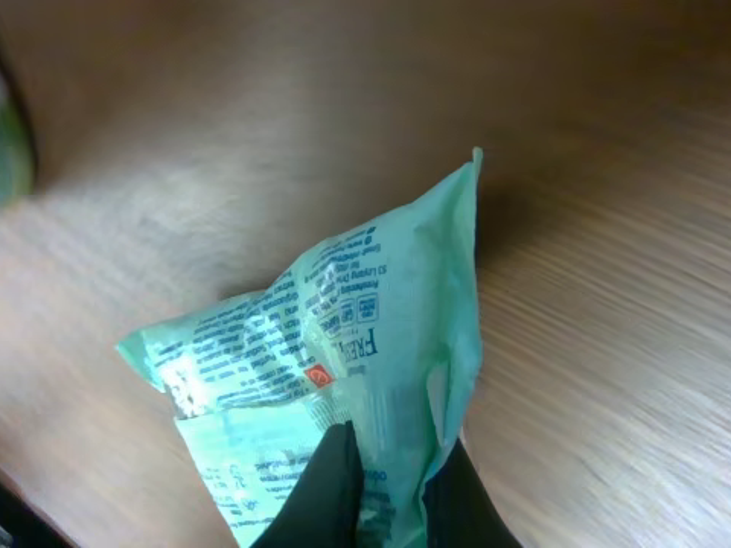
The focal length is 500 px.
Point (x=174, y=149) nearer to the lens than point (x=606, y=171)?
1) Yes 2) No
2
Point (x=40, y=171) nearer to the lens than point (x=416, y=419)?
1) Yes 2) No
2
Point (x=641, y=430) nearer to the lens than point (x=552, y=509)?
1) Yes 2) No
1
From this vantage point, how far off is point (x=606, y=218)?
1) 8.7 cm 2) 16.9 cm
1
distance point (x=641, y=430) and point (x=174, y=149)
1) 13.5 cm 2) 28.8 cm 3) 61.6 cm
1
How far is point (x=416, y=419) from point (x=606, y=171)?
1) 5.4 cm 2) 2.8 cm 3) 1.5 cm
1
